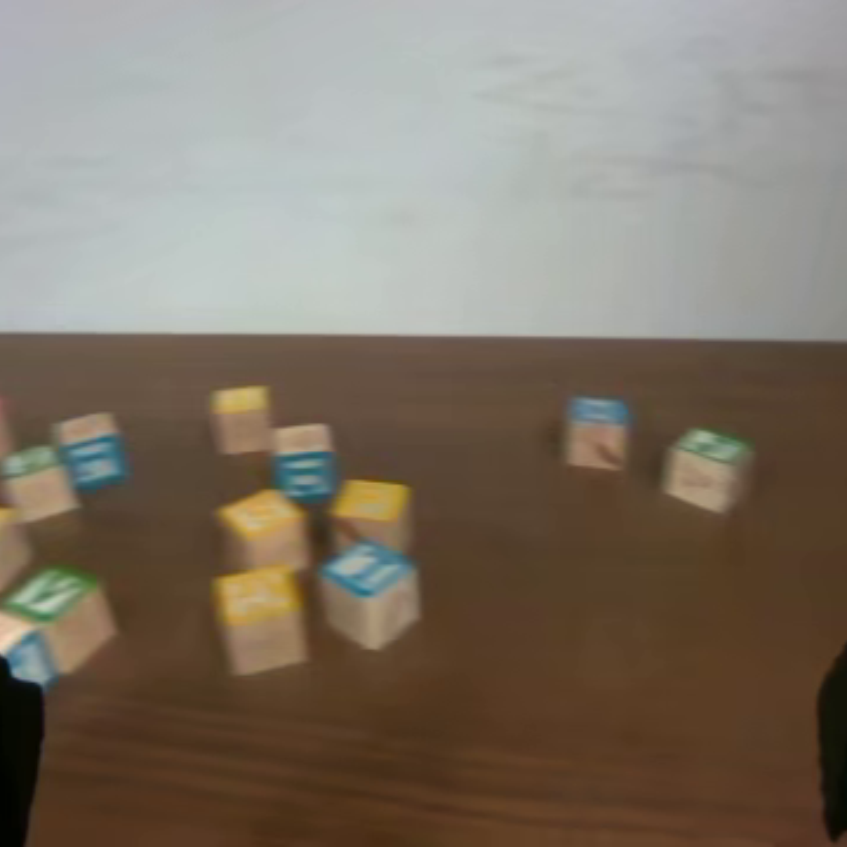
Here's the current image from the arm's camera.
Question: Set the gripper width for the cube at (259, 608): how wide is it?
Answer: Around 3.2 centimeters.

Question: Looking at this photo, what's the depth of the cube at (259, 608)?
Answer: Around 31.3 centimeters.

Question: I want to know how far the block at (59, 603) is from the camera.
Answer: Around 32.3 centimeters.

